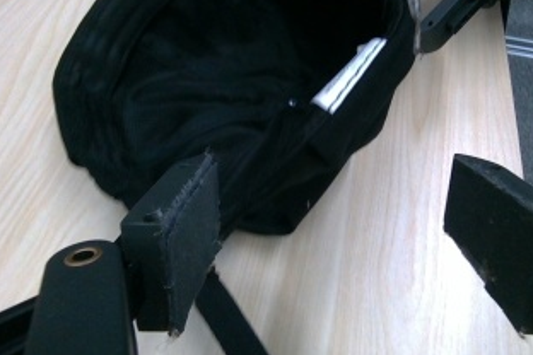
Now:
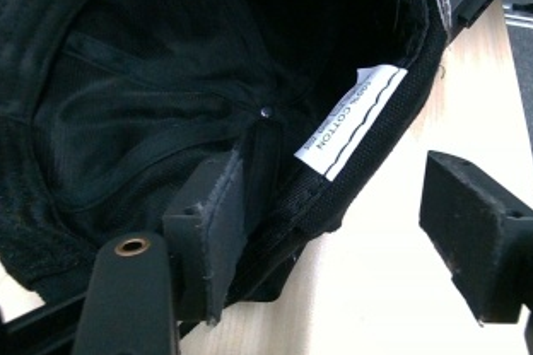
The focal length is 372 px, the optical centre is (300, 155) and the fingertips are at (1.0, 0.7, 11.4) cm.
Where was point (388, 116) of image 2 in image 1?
[375, 70]
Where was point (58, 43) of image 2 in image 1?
[136, 40]
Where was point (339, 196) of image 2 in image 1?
[340, 127]
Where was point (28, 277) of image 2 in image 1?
[113, 191]
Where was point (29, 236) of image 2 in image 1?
[112, 169]
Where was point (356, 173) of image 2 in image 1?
[351, 109]
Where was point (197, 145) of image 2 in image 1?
[236, 123]
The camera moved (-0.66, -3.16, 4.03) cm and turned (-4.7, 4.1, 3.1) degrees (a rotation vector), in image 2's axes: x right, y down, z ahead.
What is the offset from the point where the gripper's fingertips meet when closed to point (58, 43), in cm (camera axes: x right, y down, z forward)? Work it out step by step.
In image 1: (136, 40)
Lens distortion: small
Without the rotation = (136, 40) rotated by (4.7, -4.1, -3.1) degrees = (90, 11)
Parallax in x = 90 - 58 = 32 px
Pixels from centre = 90 - 300 = -210 px
Depth = (focal length · move right - pixels from centre · move ahead) / parallax = (372 · (-0.66) - (-210) · 4.03) / 32 = (-245.52 - (-846.3)) / 32 = 600.78 / 32 = 18.8 cm
Right of the camera ≈ -12.4 cm
Down from the camera ≈ -5.7 cm
From the fingertips = (right, down, depth) - fingertips = (-12.4, -5.7, 18.8) - (1.0, 0.7, 11.4) = (-13.4, -6.4, 7.4) cm
If I closed now, would that point be between the fingertips? no
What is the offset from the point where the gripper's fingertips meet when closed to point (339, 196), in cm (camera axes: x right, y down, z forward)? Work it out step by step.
In image 1: (340, 127)
Lens distortion: small
Without the rotation = (340, 127) rotated by (4.7, -4.1, -3.1) degrees = (311, 95)
Parallax in y = 95 - 196 = -101 px
Pixels from centre = 95 - 155 = -60 px
Depth = (focal length · move down - pixels from centre · move ahead) / parallax = (372 · (-3.16) - (-60) · 4.03) / (-101) = (-1175.52 - (-241.8)) / (-101) = -933.72 / (-101) = 9.2 cm
Right of the camera = (x - centre x) · depth / focal length = (339 - 300) · 9.2 / 372 = 1.0 cm
Down from the camera = (y - centre y) · depth / focal length = (196 - 155) · 9.2 / 372 = 1.0 cm
From the fingertips = (right, down, depth) - fingertips = (1.0, 1.0, 9.2) - (1.0, 0.7, 11.4) = (0.0, 0.3, -2.2) cm
If I closed now, would that point be between the fingertips? yes
